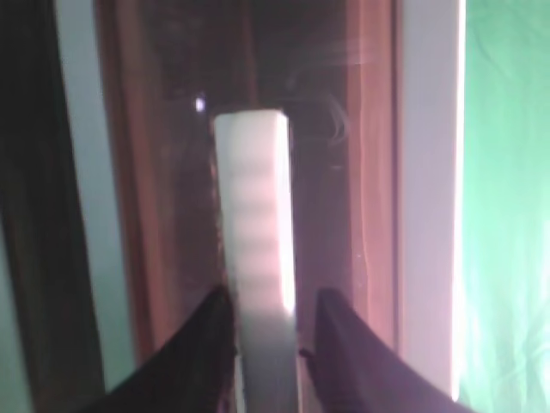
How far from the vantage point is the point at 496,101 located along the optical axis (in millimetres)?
313

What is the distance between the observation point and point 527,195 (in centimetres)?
32.6

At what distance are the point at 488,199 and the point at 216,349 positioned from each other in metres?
0.298

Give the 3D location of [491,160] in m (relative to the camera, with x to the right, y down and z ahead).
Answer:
(0.162, -0.023, 0.322)

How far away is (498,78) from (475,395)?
10.30 inches

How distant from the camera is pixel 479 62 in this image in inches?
12.12

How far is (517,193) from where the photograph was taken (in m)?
0.326

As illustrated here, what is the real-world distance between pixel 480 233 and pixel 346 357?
29.0 centimetres

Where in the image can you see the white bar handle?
(254, 198)

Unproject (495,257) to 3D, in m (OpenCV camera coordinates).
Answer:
(0.173, 0.053, 0.337)

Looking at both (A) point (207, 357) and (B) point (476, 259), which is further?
(B) point (476, 259)

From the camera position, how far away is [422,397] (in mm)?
69

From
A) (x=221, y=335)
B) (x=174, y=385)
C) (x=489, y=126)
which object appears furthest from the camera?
(x=489, y=126)

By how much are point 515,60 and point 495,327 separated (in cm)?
21.0

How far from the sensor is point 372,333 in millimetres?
92

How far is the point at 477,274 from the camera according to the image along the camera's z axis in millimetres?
341

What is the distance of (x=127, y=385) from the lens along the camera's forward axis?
70 mm

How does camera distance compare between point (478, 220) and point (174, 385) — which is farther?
point (478, 220)
